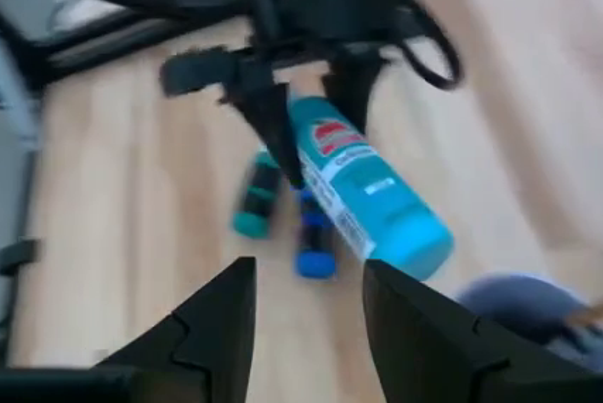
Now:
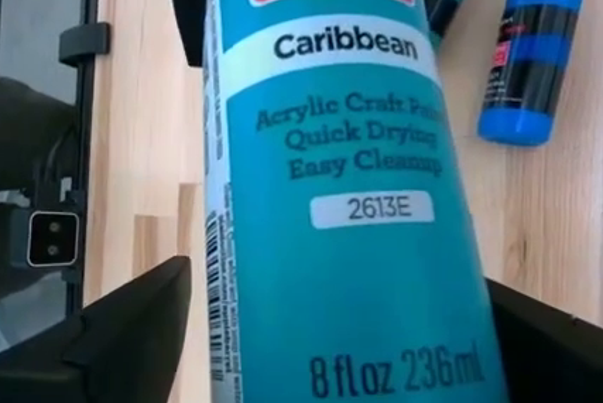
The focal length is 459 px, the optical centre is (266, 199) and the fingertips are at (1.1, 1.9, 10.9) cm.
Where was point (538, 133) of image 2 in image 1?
[328, 265]
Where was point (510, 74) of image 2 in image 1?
[306, 234]
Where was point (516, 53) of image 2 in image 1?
[306, 222]
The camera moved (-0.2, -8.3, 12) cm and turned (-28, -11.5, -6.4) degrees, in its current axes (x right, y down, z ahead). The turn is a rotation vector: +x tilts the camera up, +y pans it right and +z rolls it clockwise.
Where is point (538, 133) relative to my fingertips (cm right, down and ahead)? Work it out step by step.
Match in image 1: (328, 265)
Lens distortion: small
With the camera's turn undone = (328, 265) rotated by (28, 11.5, 6.4) degrees = (438, 44)
Parallax in x = 438 - 538 = -100 px
Pixels from centre = 438 - 266 = 172 px
Depth = (focal length * move right - pixels from centre * move ahead) / parallax = (459 * (-0.2) - 172 * 12) / (-100) = (-91.8 - 2064) / (-100) = -2155.8 / (-100) = 21.6 cm
Right of the camera ~ 13.0 cm
Down from the camera ~ -3.1 cm
Offset = (right, down, depth) - fingertips = (13.0, -3.1, 21.6) - (1.1, 1.9, 10.9) = (11.9, -5.0, 10.7) cm
Is that point where the fingertips would close? no
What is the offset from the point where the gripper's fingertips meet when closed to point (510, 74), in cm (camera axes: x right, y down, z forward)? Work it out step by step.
Match in image 1: (306, 234)
Lens distortion: small
With the camera's turn undone = (306, 234) rotated by (28, 11.5, 6.4) degrees = (421, 5)
Parallax in x = 421 - 510 = -89 px
Pixels from centre = 421 - 266 = 155 px
Depth = (focal length * move right - pixels from centre * move ahead) / parallax = (459 * (-0.2) - 155 * 12) / (-89) = (-91.8 - 1860) / (-89) = -1951.8 / (-89) = 21.9 cm
Right of the camera = (x - centre x) * depth / focal length = (510 - 266) * 21.9 / 459 = 11.6 cm
Down from the camera = (y - centre y) * depth / focal length = (74 - 199) * 21.9 / 459 = -6.0 cm
Offset = (right, down, depth) - fingertips = (11.6, -6.0, 21.9) - (1.1, 1.9, 10.9) = (10.5, -7.9, 11.0) cm
Is that point where the fingertips would close? no
